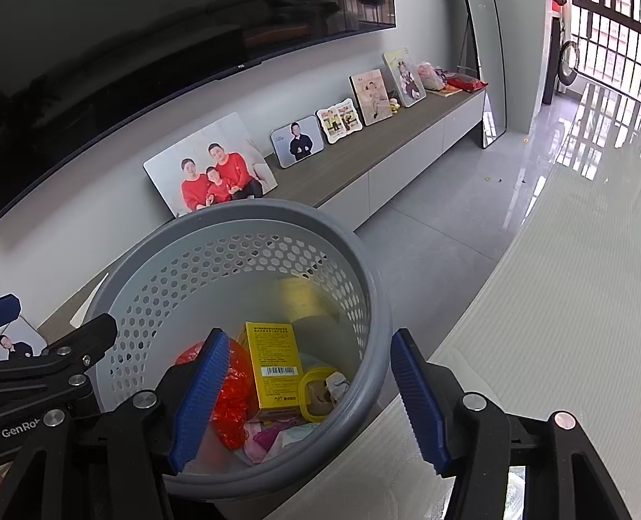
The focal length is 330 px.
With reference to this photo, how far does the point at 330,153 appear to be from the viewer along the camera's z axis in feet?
3.303

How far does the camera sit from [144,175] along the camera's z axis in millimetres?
749

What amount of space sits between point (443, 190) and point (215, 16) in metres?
1.205

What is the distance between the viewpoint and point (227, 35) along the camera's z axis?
2.101 ft

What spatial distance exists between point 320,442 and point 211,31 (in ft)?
2.710

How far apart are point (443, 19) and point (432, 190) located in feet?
3.316

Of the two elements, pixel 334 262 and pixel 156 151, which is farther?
pixel 156 151

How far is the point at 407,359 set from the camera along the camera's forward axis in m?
0.100

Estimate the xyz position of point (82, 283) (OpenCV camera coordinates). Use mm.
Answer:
(-663, 65, 733)

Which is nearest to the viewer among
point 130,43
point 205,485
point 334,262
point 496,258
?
point 205,485

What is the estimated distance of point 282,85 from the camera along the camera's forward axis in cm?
91.5

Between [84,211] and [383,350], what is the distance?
0.806m

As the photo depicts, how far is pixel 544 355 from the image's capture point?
6.19 inches

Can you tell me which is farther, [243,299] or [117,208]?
[117,208]

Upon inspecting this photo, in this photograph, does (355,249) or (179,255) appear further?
(179,255)

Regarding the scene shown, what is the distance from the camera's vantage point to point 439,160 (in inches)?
62.77

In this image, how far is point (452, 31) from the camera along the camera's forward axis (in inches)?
56.90

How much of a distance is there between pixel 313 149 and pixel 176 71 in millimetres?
513

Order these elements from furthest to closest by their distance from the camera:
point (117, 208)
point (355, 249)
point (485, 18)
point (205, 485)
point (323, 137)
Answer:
1. point (485, 18)
2. point (323, 137)
3. point (117, 208)
4. point (355, 249)
5. point (205, 485)

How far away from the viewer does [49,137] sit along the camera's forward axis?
459mm

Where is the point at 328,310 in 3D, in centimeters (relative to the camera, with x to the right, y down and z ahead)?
(0.9, 5.6, 35.9)

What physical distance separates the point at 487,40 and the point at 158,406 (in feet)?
6.932

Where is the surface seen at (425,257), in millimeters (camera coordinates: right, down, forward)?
(390, -10, 1173)
